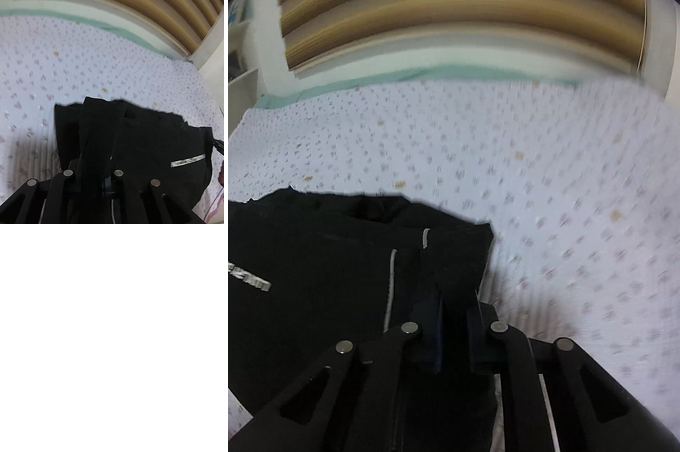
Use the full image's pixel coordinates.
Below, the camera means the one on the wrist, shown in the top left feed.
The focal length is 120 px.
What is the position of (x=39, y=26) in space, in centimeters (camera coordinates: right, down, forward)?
(-28.1, -36.6, 33.4)

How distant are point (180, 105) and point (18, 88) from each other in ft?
2.072

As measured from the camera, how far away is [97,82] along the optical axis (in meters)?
0.322

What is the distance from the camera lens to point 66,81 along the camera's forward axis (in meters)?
0.270

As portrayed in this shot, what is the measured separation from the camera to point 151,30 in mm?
639

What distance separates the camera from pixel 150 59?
1.971ft

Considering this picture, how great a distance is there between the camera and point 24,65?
226mm

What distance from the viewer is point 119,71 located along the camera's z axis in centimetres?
41.1

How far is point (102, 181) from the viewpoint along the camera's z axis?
0.255 ft

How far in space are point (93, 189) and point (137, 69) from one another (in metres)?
0.502

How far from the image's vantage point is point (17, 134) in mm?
151

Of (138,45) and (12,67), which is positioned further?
(138,45)

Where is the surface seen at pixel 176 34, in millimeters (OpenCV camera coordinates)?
(507, -575, 652)

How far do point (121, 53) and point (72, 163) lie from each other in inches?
20.24

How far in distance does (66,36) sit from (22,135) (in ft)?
1.362

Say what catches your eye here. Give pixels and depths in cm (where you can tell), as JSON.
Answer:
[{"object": "slatted wooden blind", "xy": [135, 10]}, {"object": "bed", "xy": [20, 73], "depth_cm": 21.1}, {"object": "black garment", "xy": [145, 141]}]

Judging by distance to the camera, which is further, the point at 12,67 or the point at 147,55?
the point at 147,55

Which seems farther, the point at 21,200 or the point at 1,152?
the point at 1,152
